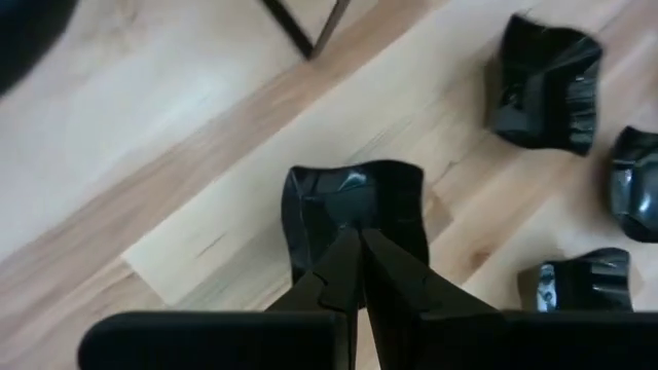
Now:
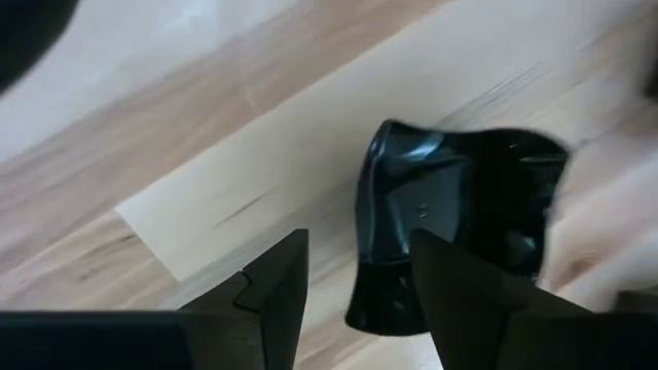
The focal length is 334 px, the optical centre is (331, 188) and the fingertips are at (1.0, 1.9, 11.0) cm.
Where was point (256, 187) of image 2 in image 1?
[219, 227]
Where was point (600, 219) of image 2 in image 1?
[483, 218]
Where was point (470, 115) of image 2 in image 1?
[363, 157]
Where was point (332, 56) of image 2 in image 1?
[261, 132]
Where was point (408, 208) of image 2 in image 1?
[329, 224]
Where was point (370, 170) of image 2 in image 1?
[298, 202]
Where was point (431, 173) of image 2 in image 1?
[337, 198]
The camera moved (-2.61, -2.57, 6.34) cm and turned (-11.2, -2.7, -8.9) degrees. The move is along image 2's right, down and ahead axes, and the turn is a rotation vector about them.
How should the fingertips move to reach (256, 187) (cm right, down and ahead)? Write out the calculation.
In image 1: (219, 227)
Lens distortion: small
With the camera's turn undone = (219, 227) rotated by (11.2, 2.7, 8.9) degrees = (237, 145)
Shift in y = 145 − 187 = -42 px
Pixels from centre = 145 − 188 = -43 px
Depth = (focal length × move down − pixels from centre × move ahead) / shift = (334 × (-2.57) − (-43) × 6.34) / (-42) = (-858.38 − (-272.62)) / (-42) = -585.76 / (-42) = 13.9 cm
Right of the camera = (x − centre x) × depth / focal length = (256 − 331) × 13.9 / 334 = -3.1 cm
Down from the camera = (y − centre y) × depth / focal length = (187 − 188) × 13.9 / 334 = 0.0 cm
From the fingertips = (right, down, depth) − fingertips = (-3.1, 0.0, 13.9) − (1.0, 1.9, 11.0) = (-4.1, -1.9, 2.9) cm
Between the fingers? no
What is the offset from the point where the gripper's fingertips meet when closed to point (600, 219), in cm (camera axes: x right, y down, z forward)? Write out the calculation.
In image 1: (483, 218)
Lens distortion: small
With the camera's turn undone = (483, 218) rotated by (11.2, 2.7, 8.9) degrees = (500, 178)
Shift in x = 500 − 600 = -100 px
Pixels from centre = 500 − 331 = 169 px
Depth = (focal length × move right − pixels from centre × move ahead) / shift = (334 × (-2.61) − 169 × 6.34) / (-100) = (-871.74 − 1071.46) / (-100) = -1943.2 / (-100) = 19.4 cm
Right of the camera ≈ 15.9 cm
Down from the camera ≈ 1.8 cm
From the fingertips = (right, down, depth) − fingertips = (15.9, 1.8, 19.4) − (1.0, 1.9, 11.0) = (14.9, -0.1, 8.4) cm
Between the fingers? no
